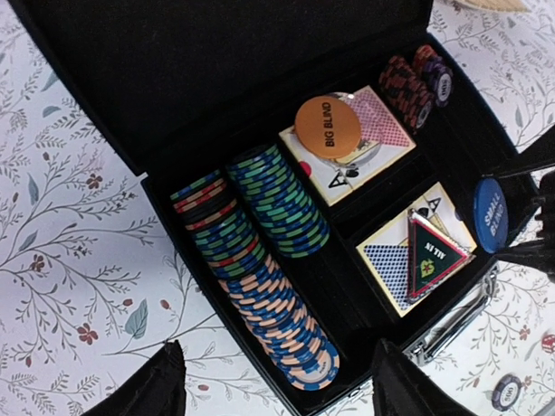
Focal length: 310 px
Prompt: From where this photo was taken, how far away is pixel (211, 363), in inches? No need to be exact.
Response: 8 in

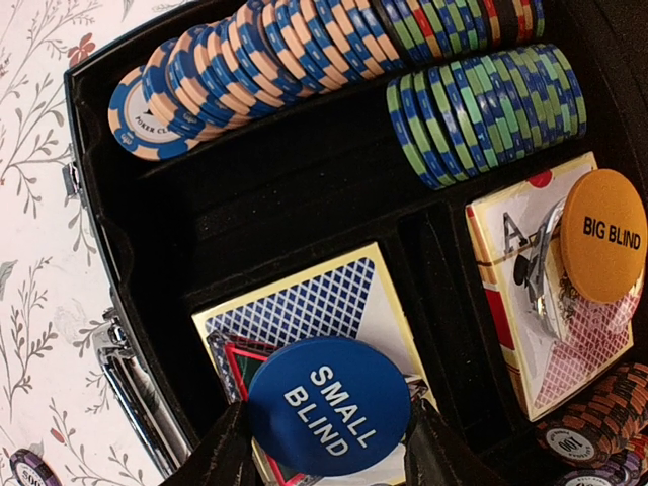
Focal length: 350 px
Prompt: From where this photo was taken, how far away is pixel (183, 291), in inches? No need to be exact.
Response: 4 in

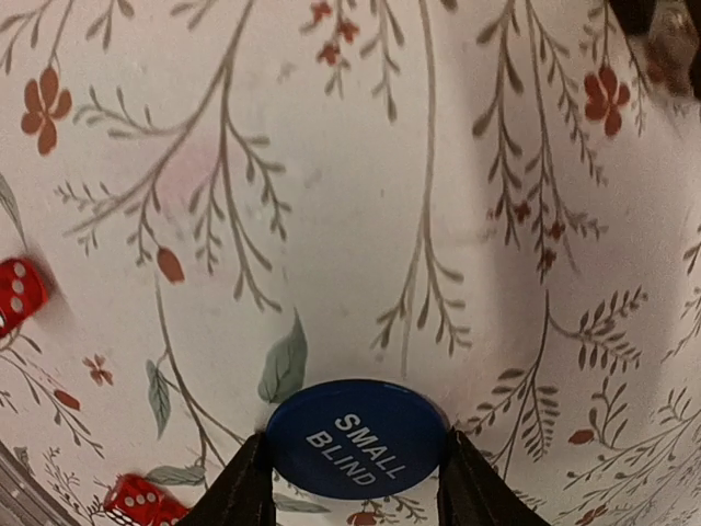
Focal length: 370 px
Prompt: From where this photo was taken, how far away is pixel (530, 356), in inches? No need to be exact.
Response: 3 in

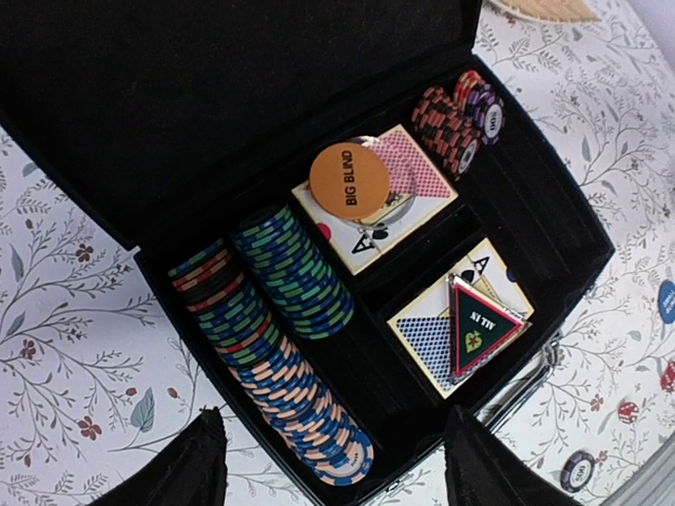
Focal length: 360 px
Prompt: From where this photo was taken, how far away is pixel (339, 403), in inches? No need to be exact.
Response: 8 in

